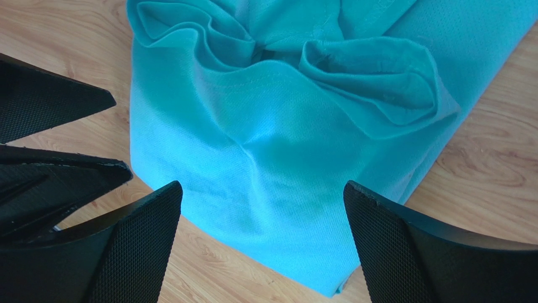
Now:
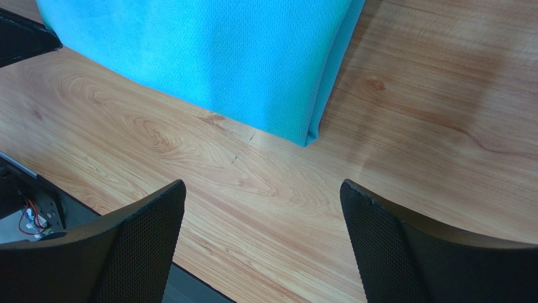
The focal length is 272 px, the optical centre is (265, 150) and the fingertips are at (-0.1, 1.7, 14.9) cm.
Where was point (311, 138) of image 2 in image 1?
[336, 293]
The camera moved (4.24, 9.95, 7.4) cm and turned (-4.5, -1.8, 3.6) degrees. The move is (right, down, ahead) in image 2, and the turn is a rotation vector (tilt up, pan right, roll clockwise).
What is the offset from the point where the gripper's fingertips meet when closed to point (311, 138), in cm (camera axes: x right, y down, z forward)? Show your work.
Match in image 1: (336, 293)
Lens distortion: small
Corrected for the turn = (336, 293) rotated by (4.5, 1.8, -3.6) degrees = (350, 263)
Shift in y = 263 − 138 = 125 px
Pixels from centre = 263 − 150 = 113 px
Depth = (focal length × move down − pixels from centre × move ahead) / shift = (272 × 9.95 − 113 × 7.4) / 125 = (2706.4 − 836.2) / 125 = 1870.2 / 125 = 15.0 cm
Right of the camera = (x − centre x) × depth / focal length = (311 − 265) × 15.0 / 272 = 2.5 cm
Down from the camera = (y − centre y) × depth / focal length = (138 − 150) × 15.0 / 272 = -0.7 cm
Offset = (right, down, depth) − fingertips = (2.5, -0.7, 15.0) − (-0.1, 1.7, 14.9) = (2.6, -2.4, 0.1) cm
Between the fingers? no
